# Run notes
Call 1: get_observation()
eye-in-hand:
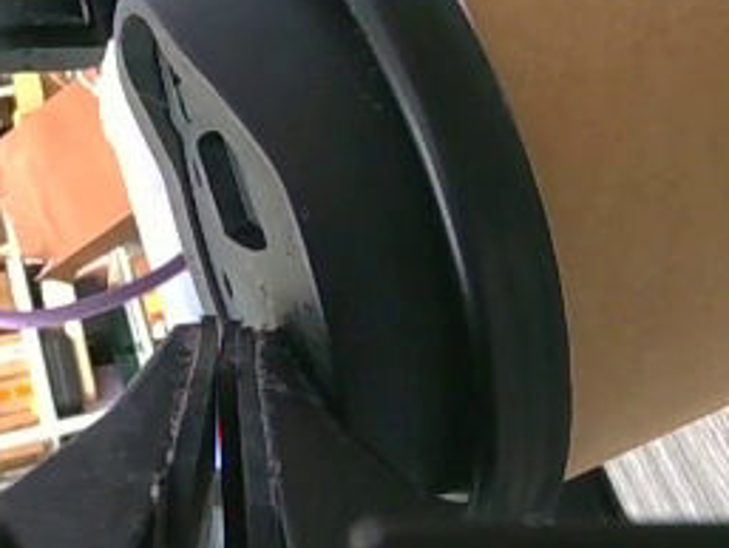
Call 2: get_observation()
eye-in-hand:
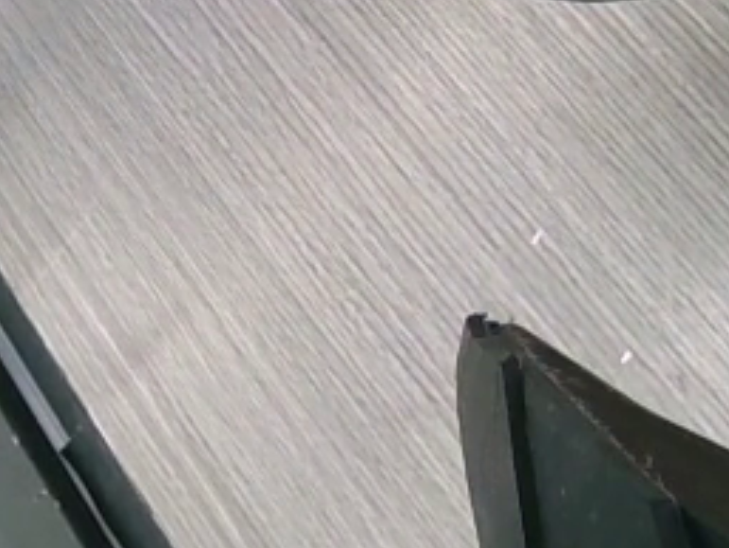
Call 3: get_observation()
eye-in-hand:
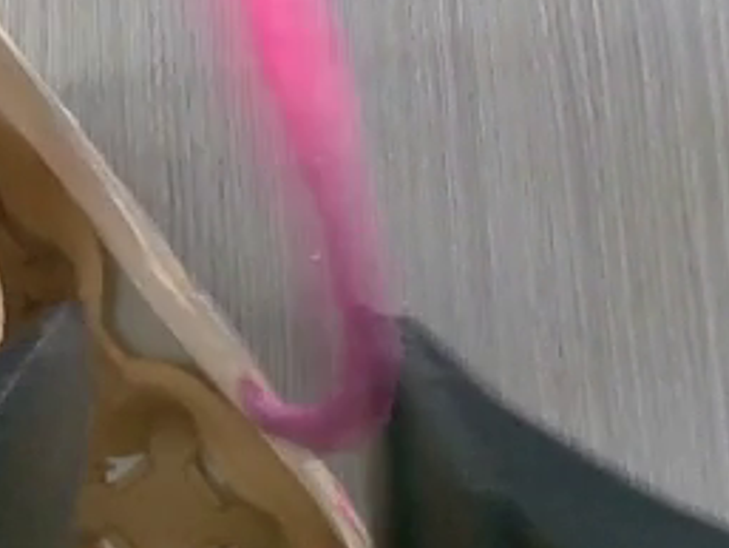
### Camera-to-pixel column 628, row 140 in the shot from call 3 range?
42.3 cm or so.

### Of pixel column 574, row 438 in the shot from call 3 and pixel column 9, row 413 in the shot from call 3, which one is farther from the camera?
Probably pixel column 574, row 438 in the shot from call 3.

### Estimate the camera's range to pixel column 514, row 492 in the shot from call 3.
That's 8.9 cm.

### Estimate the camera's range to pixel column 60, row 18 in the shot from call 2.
Close to 35.2 cm.

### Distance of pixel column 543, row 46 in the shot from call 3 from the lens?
Pixel column 543, row 46 in the shot from call 3 sits about 42.3 cm away.

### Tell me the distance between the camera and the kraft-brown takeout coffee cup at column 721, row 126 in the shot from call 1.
That's 11.7 cm.

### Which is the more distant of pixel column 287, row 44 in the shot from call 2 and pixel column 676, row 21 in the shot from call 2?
Looks like pixel column 287, row 44 in the shot from call 2.

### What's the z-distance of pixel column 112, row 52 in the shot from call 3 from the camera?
Approximately 40.6 cm.

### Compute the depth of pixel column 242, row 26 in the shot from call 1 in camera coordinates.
11.6 cm, roughly.

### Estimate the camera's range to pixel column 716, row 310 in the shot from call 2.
That's 25.5 cm.

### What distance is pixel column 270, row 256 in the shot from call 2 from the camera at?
It's 32.2 cm away.

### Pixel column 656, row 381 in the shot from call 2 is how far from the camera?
The depth is 26.5 cm.

